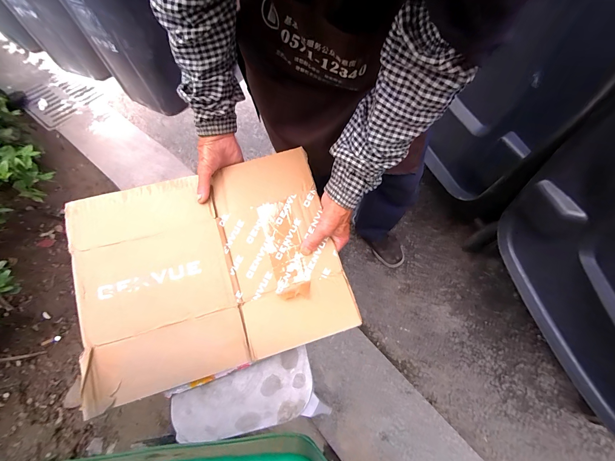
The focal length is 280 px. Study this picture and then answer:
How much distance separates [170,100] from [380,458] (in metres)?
1.71

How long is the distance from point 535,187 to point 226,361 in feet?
2.33

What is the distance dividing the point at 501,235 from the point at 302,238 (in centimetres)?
51.9

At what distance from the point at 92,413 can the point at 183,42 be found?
0.55 meters

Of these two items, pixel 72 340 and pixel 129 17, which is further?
pixel 129 17

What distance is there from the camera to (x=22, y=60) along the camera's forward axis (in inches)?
73.16

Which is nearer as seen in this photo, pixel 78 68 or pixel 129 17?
pixel 129 17

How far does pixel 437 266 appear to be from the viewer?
1044mm

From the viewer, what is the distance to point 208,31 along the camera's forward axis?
1.301 ft

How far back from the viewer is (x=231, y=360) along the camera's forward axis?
1.532 feet

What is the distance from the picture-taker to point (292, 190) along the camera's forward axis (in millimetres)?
531

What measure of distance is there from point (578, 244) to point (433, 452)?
0.65 metres

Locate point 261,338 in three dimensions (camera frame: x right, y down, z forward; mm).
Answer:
(-77, 181, 475)

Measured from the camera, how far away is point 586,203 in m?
0.53

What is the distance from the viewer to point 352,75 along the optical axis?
0.48 metres

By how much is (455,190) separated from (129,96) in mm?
1777

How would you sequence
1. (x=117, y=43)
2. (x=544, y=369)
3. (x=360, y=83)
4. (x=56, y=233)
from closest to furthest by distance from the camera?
(x=360, y=83), (x=544, y=369), (x=56, y=233), (x=117, y=43)

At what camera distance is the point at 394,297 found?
100.3 centimetres

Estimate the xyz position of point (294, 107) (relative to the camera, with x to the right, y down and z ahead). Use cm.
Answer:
(-2.5, -24.0, 55.6)

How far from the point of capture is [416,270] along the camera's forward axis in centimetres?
104.7

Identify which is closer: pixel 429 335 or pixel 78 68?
pixel 429 335

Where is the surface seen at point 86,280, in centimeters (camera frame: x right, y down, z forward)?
(-35.7, 8.1, 46.0)

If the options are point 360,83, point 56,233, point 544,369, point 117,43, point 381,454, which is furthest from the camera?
point 117,43
